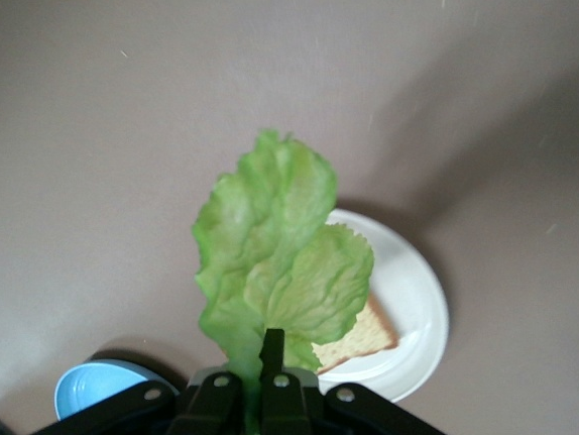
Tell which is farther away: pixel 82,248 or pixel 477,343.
pixel 82,248
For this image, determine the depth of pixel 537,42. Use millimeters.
241
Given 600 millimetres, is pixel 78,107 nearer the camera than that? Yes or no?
yes
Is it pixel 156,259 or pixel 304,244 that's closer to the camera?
pixel 304,244
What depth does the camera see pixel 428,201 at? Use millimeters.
297
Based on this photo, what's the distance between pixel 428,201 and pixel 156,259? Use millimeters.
261
